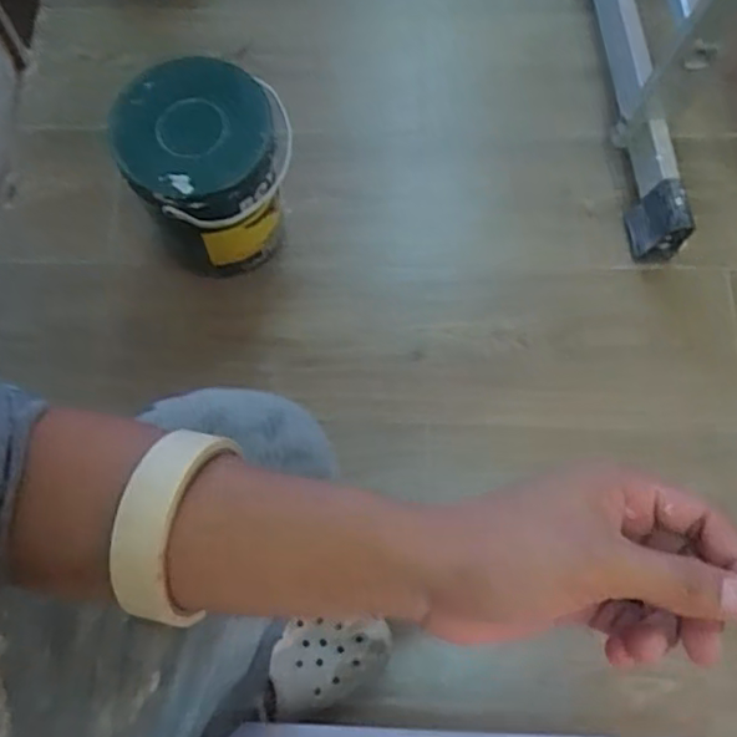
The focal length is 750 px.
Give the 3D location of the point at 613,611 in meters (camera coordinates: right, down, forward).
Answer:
(0.110, 0.110, 0.339)

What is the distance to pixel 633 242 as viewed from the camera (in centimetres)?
95.0

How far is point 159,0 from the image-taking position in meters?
1.088

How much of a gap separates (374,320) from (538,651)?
0.432m

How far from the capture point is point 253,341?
3.038 ft

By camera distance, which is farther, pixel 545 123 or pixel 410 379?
pixel 545 123

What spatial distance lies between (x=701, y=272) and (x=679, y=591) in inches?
30.87

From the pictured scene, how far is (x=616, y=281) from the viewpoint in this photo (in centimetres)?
96.8

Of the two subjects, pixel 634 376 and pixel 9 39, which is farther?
pixel 9 39

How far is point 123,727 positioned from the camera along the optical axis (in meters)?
0.406

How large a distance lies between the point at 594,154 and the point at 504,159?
125 millimetres

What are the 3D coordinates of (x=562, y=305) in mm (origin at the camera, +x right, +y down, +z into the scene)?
(248, -81, 960)

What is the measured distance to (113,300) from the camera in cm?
92.9

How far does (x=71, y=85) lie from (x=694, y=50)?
0.782 m

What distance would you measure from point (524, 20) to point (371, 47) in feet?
0.758

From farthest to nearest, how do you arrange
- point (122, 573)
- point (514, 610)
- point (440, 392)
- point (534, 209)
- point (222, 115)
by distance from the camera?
1. point (534, 209)
2. point (440, 392)
3. point (222, 115)
4. point (122, 573)
5. point (514, 610)

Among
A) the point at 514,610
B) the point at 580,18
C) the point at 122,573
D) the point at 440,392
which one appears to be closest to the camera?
the point at 514,610

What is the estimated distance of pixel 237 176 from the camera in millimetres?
780

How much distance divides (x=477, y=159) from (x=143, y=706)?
33.19 inches

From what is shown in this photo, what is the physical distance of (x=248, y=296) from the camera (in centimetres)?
94.8

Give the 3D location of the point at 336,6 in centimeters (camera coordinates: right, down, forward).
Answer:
(-4.7, -53.7, 110.9)

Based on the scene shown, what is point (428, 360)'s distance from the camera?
0.939 m
